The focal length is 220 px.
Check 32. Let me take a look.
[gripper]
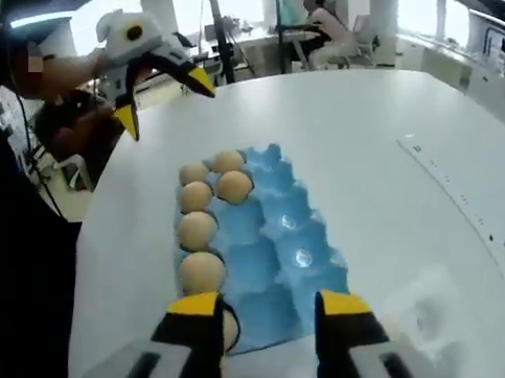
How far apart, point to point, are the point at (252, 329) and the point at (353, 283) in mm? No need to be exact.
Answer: 97
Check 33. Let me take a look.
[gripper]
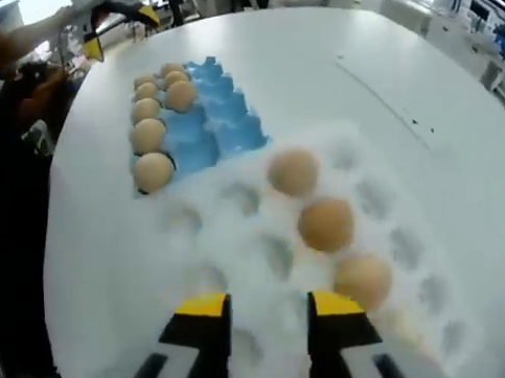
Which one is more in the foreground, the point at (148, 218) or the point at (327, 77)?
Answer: point at (148, 218)
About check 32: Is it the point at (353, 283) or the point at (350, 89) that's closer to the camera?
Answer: point at (353, 283)
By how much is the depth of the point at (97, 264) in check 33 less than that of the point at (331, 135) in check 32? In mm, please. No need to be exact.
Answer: 132
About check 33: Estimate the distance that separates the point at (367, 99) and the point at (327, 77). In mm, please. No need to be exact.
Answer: 113
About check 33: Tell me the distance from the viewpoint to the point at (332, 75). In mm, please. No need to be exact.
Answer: 389
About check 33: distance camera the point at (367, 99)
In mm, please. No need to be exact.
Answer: 318
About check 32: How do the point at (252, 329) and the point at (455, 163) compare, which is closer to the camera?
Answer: point at (252, 329)
